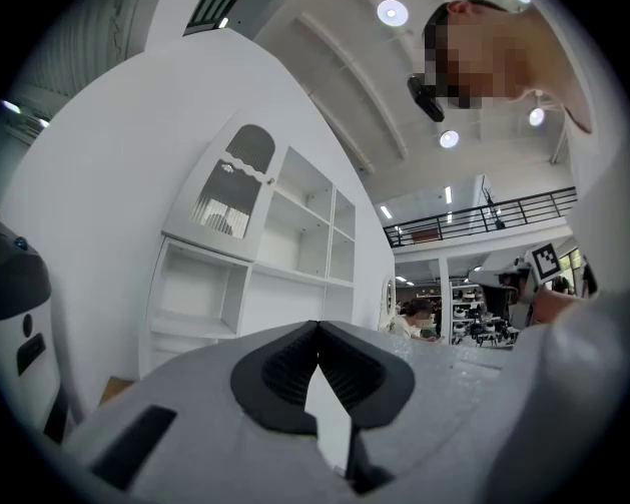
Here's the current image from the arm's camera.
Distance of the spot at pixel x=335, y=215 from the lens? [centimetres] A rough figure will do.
126

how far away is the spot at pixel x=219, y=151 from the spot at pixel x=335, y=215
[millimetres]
982

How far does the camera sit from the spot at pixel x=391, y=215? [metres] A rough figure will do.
5.60

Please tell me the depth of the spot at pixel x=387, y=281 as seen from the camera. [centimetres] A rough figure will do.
212

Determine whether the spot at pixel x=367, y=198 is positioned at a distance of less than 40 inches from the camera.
No.

